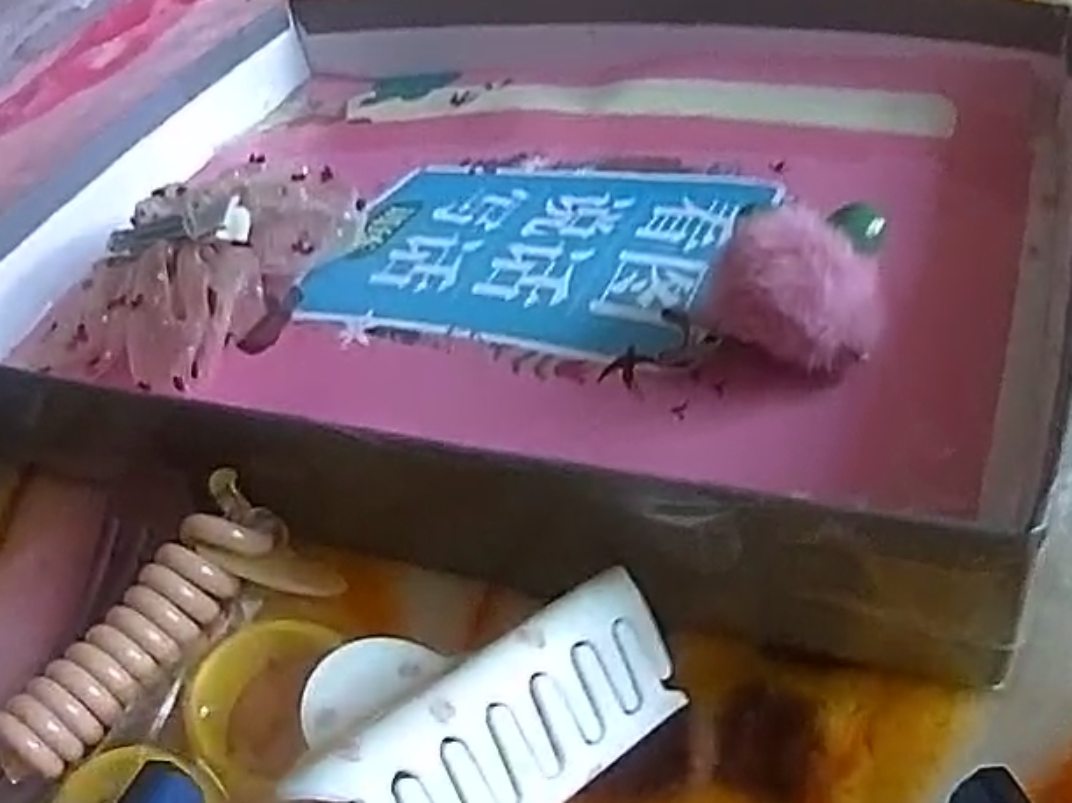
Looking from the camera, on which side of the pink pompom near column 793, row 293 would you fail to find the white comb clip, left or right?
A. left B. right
B
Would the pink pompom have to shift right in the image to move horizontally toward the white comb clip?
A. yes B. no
B
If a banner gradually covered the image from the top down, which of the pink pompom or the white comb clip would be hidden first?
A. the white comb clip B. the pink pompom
B
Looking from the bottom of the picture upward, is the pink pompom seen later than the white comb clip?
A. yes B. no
A
